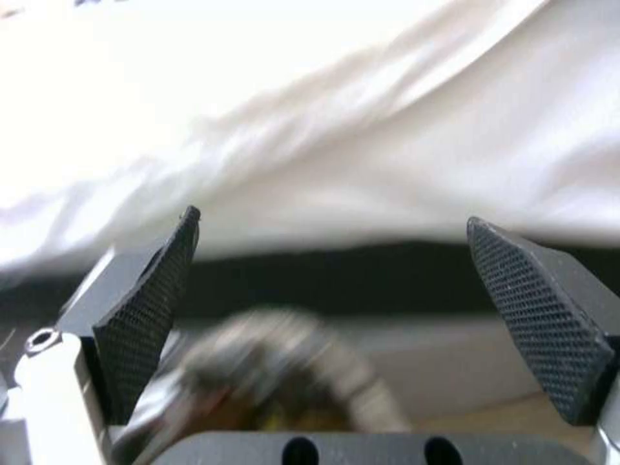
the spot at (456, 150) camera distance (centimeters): 30.1
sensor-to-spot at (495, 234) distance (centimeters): 10.2
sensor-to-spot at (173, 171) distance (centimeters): 29.1
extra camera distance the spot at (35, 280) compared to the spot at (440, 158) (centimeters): 4.7
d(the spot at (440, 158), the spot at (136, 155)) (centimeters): 29.0
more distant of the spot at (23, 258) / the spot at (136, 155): spot at (23, 258)
